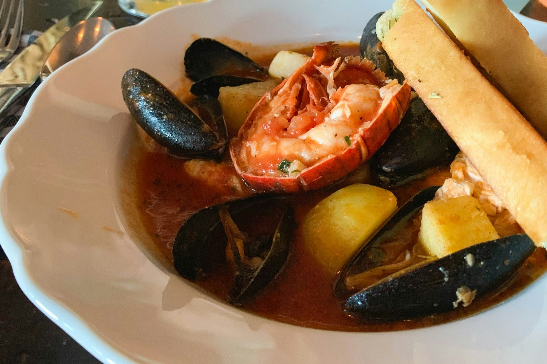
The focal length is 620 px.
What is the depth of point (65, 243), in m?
0.23
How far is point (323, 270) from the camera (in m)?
0.27
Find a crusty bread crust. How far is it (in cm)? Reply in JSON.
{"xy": [494, 134], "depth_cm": 24.8}
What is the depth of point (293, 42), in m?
0.39
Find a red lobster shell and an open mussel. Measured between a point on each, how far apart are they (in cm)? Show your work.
Red lobster shell: at (316, 95), depth ≈ 32.4 cm
Open mussel: at (427, 274), depth ≈ 23.1 cm
Offset across the image ≈ 8.2 cm
Depth offset = 32.4 - 23.1 = 9.3 cm
Distance = √(offset across the image² + depth offset²) = √(8.2² + 9.3²) = 12.4 cm
